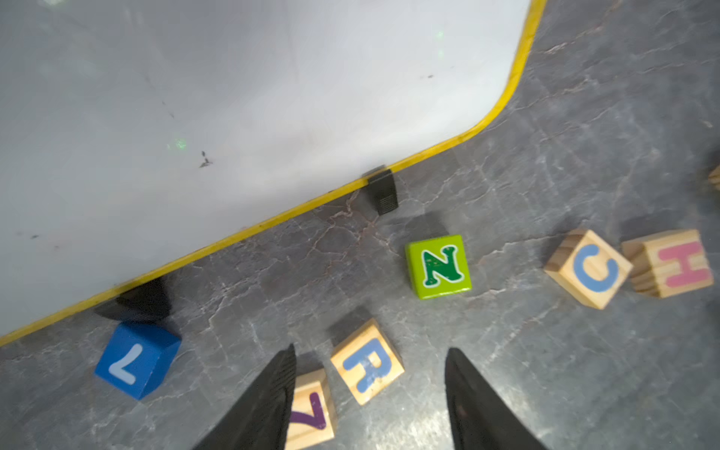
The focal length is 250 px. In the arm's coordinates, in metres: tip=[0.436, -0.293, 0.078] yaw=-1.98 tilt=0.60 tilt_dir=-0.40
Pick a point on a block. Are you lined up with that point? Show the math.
Block: pixel (586, 266)
Where the gripper would land if lowered vertically: (361, 332)
Error right in the image: about 0.122 m
Error up in the image: about 0.032 m
Image right, in the arm's axes = (cos(yaw), sin(yaw)) = (cos(-1.98), sin(-1.98)) = (-0.398, -0.917)
Image up, in the arm's axes = (-sin(yaw), cos(yaw)) = (0.917, -0.398)
Move = error right * image right + error up * image up = 0.122 * (-0.398, -0.917) + 0.032 * (0.917, -0.398) = (-0.019, -0.125) m
Target = tip + move = (0.436, -0.293) + (-0.019, -0.125) = (0.417, -0.418) m
Distance to move = sqrt((-0.019)^2 + (-0.125)^2) = 0.126 m
Lined up (within 0.02 m)? 0.126 >= 0.02, so no
